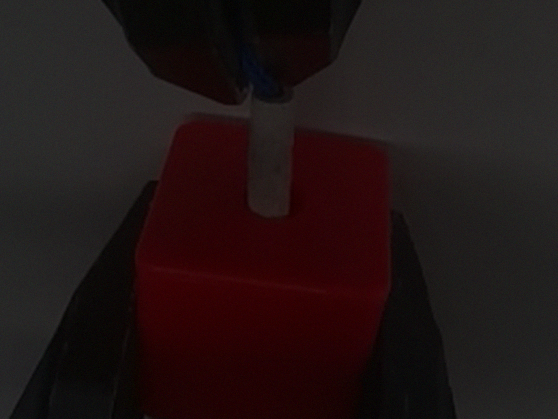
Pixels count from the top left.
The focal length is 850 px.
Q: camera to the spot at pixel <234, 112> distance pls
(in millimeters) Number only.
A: 114
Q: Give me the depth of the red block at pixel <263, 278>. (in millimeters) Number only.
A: 96
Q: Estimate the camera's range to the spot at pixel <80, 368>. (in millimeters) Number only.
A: 101
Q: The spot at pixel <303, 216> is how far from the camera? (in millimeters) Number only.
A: 102
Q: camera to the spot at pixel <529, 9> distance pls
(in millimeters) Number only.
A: 99
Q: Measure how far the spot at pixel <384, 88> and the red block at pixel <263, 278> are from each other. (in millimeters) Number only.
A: 30
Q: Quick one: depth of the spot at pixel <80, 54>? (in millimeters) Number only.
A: 110
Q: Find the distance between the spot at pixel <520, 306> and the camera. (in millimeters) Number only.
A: 127
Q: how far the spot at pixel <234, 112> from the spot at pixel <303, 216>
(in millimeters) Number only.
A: 20
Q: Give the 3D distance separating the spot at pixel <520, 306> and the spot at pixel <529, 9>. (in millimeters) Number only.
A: 48
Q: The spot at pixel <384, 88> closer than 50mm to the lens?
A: No.
